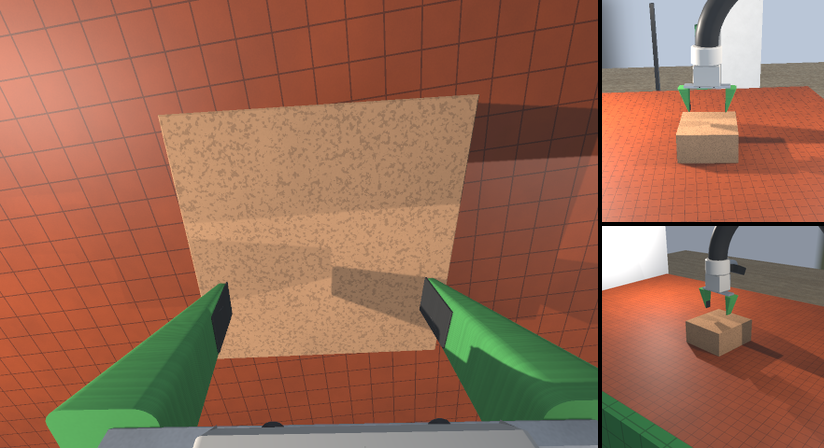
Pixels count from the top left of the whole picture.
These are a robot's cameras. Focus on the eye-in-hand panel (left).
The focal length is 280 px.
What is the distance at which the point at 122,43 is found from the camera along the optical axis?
17.8 cm

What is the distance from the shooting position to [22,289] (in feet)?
0.827

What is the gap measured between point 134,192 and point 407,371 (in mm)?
313

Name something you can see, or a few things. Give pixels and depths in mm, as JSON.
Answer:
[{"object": "box", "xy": [322, 217], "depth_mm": 144}]

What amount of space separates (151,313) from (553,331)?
1.281ft

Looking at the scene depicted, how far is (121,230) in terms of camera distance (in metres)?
0.229

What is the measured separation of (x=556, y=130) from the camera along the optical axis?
19.8cm

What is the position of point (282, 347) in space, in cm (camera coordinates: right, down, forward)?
(-1.1, 8.0, 17.9)

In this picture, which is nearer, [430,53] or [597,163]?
[430,53]

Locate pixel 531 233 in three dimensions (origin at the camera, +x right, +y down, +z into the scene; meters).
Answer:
(0.193, 0.007, 0.229)

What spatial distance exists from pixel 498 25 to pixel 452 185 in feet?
0.403

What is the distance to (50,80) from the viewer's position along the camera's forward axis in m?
0.186

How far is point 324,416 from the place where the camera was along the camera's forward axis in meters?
0.320

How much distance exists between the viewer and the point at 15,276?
0.246 m

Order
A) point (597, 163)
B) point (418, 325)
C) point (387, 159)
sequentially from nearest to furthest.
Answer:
point (387, 159), point (418, 325), point (597, 163)

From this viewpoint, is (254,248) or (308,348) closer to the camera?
(254,248)

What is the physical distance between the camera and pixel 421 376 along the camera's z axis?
29.4 cm

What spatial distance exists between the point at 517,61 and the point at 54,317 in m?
0.435
